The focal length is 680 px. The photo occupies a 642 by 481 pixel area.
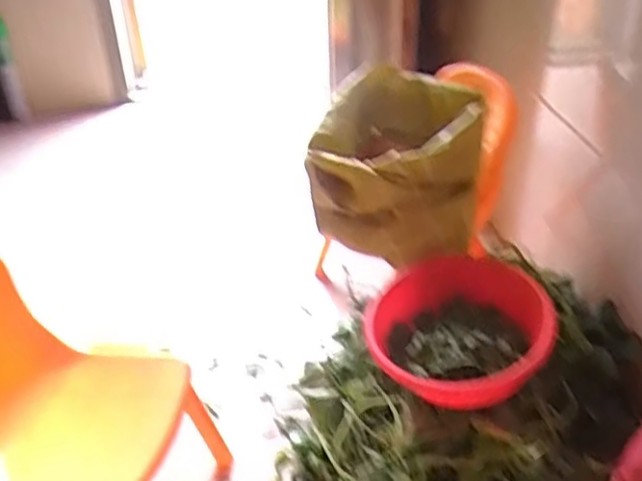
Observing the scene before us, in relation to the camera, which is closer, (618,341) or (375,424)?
(375,424)

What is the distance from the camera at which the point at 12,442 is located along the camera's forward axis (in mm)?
983

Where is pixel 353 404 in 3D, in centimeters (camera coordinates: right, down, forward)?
(5.7, 28.5, 119.0)

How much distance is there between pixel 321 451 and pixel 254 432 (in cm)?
15.3

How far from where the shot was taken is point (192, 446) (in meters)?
1.128

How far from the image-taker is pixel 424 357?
3.809 feet

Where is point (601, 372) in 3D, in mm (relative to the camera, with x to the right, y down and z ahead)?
(485, 229, 1184)

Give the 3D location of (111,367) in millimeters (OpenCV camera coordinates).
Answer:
(-325, 197, 1059)

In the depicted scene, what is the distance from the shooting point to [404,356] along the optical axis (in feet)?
3.808

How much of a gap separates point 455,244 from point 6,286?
31.86 inches

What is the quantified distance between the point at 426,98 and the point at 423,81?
0.053 m

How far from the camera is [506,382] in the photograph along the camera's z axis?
1.041 m

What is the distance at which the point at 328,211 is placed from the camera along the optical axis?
4.560ft

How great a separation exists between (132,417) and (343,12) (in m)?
1.852

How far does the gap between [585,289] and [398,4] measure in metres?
1.022

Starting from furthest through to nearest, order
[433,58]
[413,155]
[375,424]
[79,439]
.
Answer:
[433,58] → [413,155] → [375,424] → [79,439]

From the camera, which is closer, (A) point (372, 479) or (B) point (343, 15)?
(A) point (372, 479)

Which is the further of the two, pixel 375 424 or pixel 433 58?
pixel 433 58

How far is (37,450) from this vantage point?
3.259ft

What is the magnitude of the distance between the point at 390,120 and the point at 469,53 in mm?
1050

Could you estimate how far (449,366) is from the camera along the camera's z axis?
112.3 centimetres

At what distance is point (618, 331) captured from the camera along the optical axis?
4.290 ft

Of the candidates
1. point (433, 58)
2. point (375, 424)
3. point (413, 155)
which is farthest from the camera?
point (433, 58)
